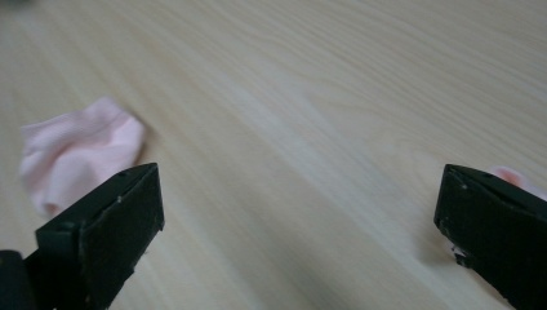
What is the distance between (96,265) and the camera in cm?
5.9

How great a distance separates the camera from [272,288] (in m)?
0.17

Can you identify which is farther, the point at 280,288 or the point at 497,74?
the point at 497,74

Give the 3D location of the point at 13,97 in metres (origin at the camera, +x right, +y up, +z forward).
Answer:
(-0.225, 0.050, 0.242)

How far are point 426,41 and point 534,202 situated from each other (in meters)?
0.23

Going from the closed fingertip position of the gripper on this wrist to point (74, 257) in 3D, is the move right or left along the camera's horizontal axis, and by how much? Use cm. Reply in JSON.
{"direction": "left", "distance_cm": 4.8}

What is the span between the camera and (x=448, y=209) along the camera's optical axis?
0.08 metres

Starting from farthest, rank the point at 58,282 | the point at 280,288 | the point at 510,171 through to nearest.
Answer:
the point at 510,171 → the point at 280,288 → the point at 58,282

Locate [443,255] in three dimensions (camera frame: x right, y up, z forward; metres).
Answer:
(0.103, -0.061, 0.169)

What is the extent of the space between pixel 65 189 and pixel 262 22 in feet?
0.70

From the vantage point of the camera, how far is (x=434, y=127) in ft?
0.68

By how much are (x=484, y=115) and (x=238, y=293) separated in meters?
0.22

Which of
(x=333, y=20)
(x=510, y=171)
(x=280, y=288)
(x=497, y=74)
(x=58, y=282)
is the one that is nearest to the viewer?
(x=58, y=282)

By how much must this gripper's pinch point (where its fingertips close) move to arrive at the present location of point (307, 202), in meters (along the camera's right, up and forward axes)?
(0.014, -0.025, 0.075)

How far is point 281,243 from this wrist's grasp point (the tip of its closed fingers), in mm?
81

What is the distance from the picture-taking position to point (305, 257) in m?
0.17

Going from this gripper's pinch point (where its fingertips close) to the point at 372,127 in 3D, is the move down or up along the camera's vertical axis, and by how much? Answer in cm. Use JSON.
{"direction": "up", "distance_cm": 2.7}

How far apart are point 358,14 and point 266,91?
12.4 centimetres

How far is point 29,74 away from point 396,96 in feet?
1.06

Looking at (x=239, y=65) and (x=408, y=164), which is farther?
(x=239, y=65)

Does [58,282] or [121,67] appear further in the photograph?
[121,67]

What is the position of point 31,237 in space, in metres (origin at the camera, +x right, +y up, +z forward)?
(-0.161, -0.055, 0.186)

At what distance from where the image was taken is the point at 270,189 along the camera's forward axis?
0.631 feet

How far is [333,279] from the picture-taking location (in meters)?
0.17

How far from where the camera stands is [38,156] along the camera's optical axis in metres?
0.18

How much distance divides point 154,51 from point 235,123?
0.378 ft

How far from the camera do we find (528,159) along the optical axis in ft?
0.63
